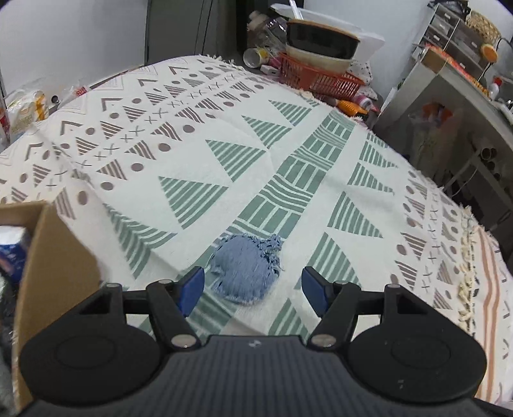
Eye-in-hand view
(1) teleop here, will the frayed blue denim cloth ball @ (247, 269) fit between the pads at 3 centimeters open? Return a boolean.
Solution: false
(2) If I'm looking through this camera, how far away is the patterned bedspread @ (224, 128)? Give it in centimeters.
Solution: 31 centimeters.
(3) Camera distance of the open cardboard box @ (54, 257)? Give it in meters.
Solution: Its depth is about 0.10 meters.
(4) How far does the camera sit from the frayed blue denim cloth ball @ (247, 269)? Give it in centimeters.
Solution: Depth: 18 centimeters.
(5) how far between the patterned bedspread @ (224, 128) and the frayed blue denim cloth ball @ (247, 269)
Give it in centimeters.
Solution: About 21 centimeters apart.
